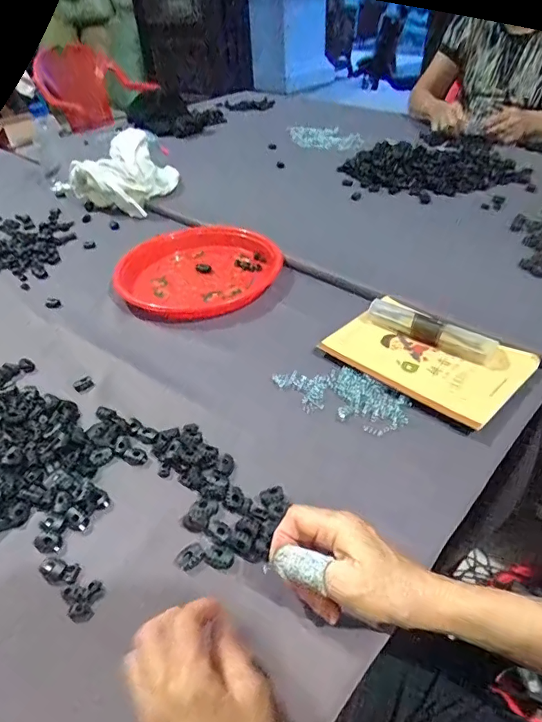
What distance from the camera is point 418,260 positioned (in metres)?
1.182

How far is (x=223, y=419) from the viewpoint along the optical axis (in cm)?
51.4

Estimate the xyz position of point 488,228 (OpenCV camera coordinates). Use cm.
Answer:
(46.4, -28.3, 100.6)

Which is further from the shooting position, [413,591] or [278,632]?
[278,632]

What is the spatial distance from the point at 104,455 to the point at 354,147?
1.038 m

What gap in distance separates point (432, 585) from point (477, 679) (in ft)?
0.485

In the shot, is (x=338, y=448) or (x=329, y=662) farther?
(x=338, y=448)

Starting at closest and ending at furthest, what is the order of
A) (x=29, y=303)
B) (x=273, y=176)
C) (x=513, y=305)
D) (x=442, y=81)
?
(x=29, y=303)
(x=273, y=176)
(x=513, y=305)
(x=442, y=81)

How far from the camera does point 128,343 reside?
62.9cm

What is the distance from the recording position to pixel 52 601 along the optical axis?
0.376 m

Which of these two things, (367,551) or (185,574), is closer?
(367,551)

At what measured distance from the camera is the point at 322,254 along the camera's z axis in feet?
4.291

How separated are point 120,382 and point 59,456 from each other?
0.126 meters

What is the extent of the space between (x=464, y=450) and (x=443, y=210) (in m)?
0.652

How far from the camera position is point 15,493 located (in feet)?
1.445

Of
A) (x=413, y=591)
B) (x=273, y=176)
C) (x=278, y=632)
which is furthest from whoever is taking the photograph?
(x=273, y=176)

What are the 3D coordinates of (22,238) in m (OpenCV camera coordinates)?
(-0.481, -0.237, 0.914)

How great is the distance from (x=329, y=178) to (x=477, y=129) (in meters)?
0.458

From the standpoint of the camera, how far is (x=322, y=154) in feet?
3.569

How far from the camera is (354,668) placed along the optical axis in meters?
0.328

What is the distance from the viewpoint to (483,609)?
314 millimetres

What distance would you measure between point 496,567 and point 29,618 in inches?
26.02

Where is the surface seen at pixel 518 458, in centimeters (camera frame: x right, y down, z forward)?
(33.6, 13.2, 64.2)
